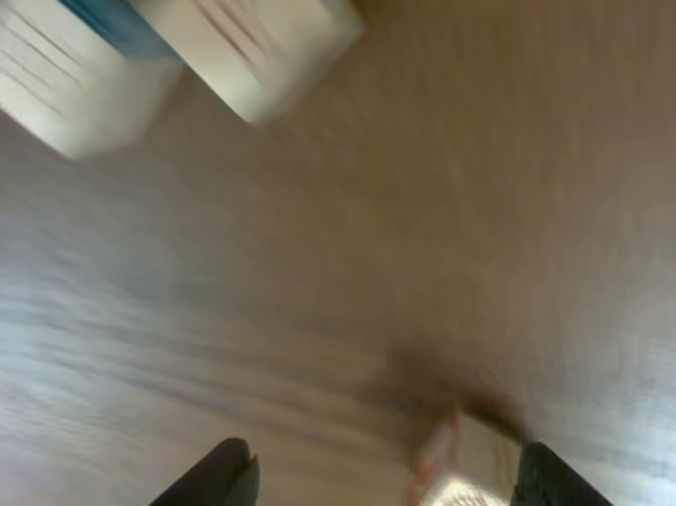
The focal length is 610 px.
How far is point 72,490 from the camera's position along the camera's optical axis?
0.767 ft

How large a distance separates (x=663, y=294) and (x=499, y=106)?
0.067m

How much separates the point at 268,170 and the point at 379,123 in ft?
0.112

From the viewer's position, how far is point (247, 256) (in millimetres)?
182

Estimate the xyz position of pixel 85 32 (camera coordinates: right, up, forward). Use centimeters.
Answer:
(-5.4, 4.8, 13.5)

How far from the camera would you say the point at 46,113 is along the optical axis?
14.5cm

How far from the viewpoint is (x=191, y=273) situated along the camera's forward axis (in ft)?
0.618

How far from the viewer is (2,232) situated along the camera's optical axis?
0.653ft

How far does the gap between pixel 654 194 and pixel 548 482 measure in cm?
10.0

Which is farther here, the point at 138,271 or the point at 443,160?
the point at 138,271

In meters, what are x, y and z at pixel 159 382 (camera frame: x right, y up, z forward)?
(-0.058, -0.043, 0.206)

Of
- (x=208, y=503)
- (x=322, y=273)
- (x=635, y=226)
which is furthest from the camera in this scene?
(x=322, y=273)

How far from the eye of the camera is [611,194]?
151 mm

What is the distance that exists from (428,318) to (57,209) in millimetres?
117

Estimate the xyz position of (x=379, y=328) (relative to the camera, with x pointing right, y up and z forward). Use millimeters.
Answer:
(13, -22, 180)

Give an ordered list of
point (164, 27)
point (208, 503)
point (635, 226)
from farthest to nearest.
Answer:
point (635, 226), point (164, 27), point (208, 503)

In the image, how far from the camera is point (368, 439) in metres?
0.195

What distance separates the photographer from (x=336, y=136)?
163mm

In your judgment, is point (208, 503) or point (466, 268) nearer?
point (208, 503)

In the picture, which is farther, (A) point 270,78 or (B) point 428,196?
(B) point 428,196

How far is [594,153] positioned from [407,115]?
4.8 centimetres

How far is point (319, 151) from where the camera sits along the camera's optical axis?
165 mm

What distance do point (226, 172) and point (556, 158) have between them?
89 millimetres
